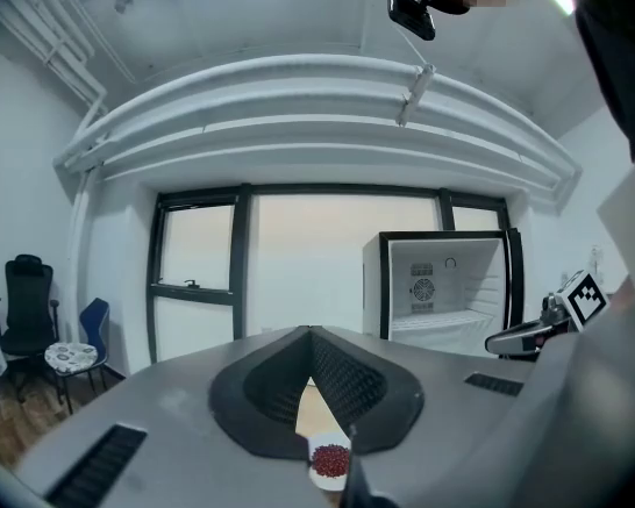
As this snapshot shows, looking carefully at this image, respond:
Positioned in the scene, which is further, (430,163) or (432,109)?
(430,163)

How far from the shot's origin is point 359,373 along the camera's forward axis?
72 mm

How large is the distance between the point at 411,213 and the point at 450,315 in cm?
102.2

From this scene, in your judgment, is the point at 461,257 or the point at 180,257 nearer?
the point at 461,257

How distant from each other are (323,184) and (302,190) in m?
0.17

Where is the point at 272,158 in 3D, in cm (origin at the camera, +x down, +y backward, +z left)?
(-62.5, -103.1, 28.9)

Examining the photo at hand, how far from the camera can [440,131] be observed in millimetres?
922

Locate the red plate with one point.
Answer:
(330, 460)

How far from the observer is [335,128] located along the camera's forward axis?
976mm

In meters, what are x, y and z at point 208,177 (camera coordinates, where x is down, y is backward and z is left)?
(-0.576, -1.114, 0.820)

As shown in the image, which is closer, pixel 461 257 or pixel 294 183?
pixel 461 257

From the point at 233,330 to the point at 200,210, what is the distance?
100.3 cm

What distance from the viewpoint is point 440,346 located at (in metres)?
0.57

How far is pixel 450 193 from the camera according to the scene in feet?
4.30

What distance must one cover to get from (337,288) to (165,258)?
149.3 centimetres

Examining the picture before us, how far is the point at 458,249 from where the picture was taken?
52.1 centimetres

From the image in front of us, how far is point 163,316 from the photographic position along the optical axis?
1176mm

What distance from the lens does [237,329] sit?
1144 millimetres
